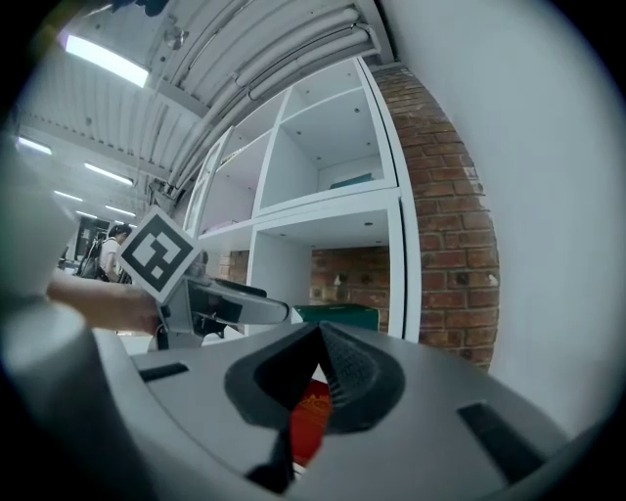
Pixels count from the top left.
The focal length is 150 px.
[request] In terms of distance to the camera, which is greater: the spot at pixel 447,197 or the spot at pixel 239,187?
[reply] the spot at pixel 239,187
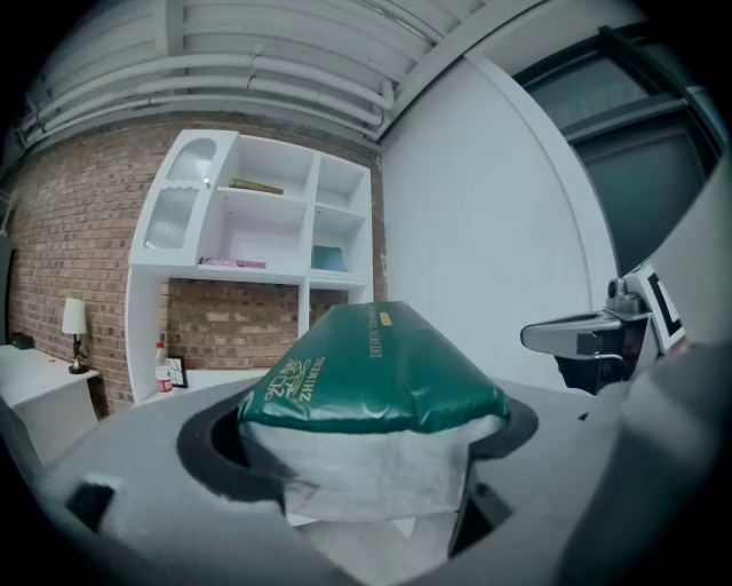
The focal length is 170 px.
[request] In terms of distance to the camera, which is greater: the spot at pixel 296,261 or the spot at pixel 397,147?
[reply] the spot at pixel 397,147
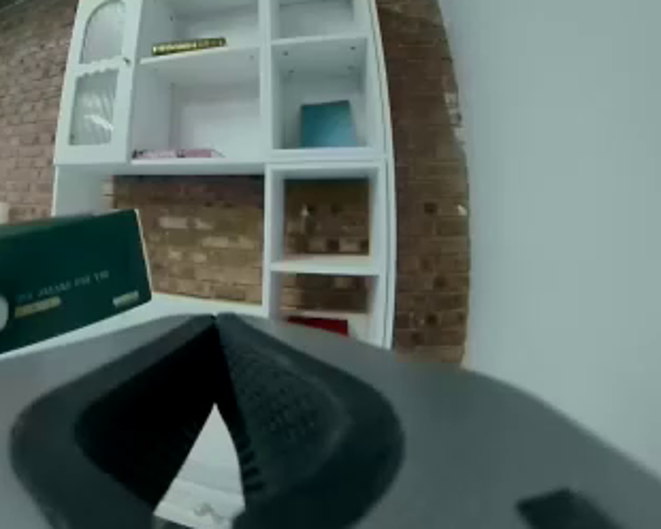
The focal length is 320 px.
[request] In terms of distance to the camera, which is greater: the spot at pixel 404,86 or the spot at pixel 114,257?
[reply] the spot at pixel 404,86
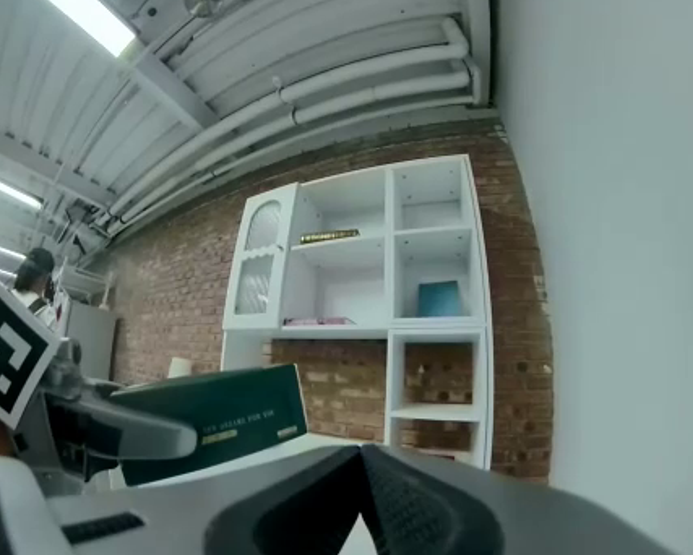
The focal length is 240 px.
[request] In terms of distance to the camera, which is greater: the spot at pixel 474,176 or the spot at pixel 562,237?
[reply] the spot at pixel 474,176
